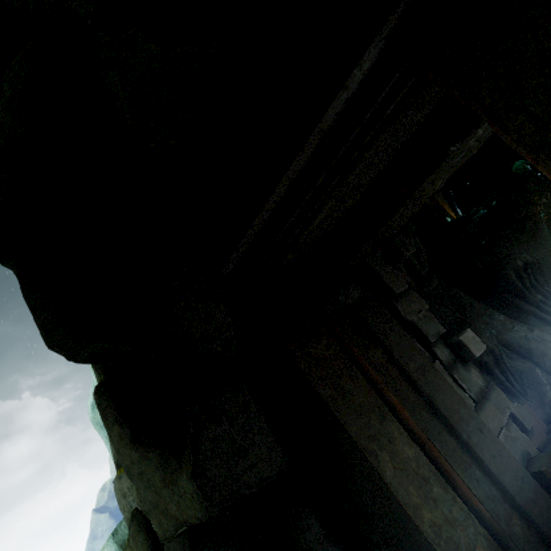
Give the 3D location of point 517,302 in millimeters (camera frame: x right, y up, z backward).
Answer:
(5418, -589, -10013)

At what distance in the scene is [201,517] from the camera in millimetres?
3381

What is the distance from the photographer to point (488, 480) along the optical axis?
4125 millimetres

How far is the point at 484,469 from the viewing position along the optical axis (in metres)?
4.18

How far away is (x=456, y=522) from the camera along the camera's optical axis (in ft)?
10.6

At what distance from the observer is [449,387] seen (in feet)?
15.3

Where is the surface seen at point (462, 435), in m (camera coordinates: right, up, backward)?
(1.78, -1.52, -4.27)

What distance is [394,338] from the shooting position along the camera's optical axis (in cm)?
470

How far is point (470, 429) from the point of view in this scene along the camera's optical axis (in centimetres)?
438

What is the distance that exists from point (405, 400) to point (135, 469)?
258 centimetres

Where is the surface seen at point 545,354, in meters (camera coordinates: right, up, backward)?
(4.90, -1.42, -8.19)

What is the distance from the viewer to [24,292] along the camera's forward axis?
3646mm

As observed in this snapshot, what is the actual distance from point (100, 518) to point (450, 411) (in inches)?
3053

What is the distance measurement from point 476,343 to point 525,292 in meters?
5.46

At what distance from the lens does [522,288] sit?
9974mm

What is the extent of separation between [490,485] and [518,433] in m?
1.57
